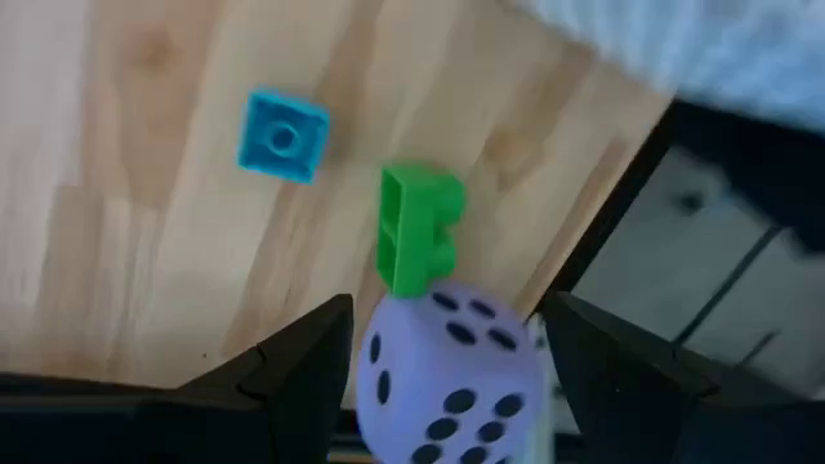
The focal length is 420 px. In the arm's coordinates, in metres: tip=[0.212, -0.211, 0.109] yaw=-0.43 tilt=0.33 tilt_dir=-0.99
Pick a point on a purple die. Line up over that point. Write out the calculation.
Purple die: at (445, 379)
Where the gripper would land: (370, 160)
Offset right in the image ≈ 0.014 m
Offset up in the image ≈ -0.077 m
Image right, in the arm's axes = (cos(yaw), sin(yaw)) = (cos(-0.43), sin(-0.43)) = (0.909, -0.417)
Image up, in the arm's axes = (-sin(yaw), cos(yaw)) = (0.417, 0.909)
Move = offset right · image right + offset up · image up = 0.014 · (0.909, -0.417) + (-0.077) · (0.417, 0.909) = (-0.019, -0.076) m
Target = tip + move = (0.212, -0.211) + (-0.019, -0.076) = (0.193, -0.287) m
Distance to move = √((-0.019)² + (-0.076)²) = 0.078 m
Lined up to begin with (within 0.02 m)? 0.078 ≥ 0.02, so no
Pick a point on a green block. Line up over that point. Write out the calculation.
Green block: at (415, 230)
Where the gripper would land: (370, 160)
Offset right in the image ≈ 0.014 m
Offset up in the image ≈ -0.024 m
Image right, in the arm's axes = (cos(yaw), sin(yaw)) = (cos(-0.43), sin(-0.43)) = (0.909, -0.417)
Image up, in the arm's axes = (-sin(yaw), cos(yaw)) = (0.417, 0.909)
Move = offset right · image right + offset up · image up = 0.014 · (0.909, -0.417) + (-0.024) · (0.417, 0.909) = (0.003, -0.028) m
Target = tip + move = (0.212, -0.211) + (0.003, -0.028) = (0.215, -0.239) m
Distance to move = √(0.003² + (-0.028)²) = 0.028 m
Lined up to begin with (within 0.02 m)? 0.028 ≥ 0.02, so no
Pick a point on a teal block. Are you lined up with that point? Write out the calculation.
Teal block: at (285, 133)
Where the gripper would land: (370, 160)
Offset right in the image ≈ -0.038 m
Offset up in the image ≈ 0.023 m
Image right, in the arm's axes = (cos(yaw), sin(yaw)) = (cos(-0.43), sin(-0.43)) = (0.909, -0.417)
Image up, in the arm's axes = (-sin(yaw), cos(yaw)) = (0.417, 0.909)
Move = offset right · image right + offset up · image up = -0.038 · (0.909, -0.417) + 0.023 · (0.417, 0.909) = (-0.025, 0.037) m
Target = tip + move = (0.212, -0.211) + (-0.025, 0.037) = (0.187, -0.174) m
Distance to move = √((-0.025)² + 0.037²) = 0.045 m
Lined up (within 0.02 m)? 0.045 ≥ 0.02, so no
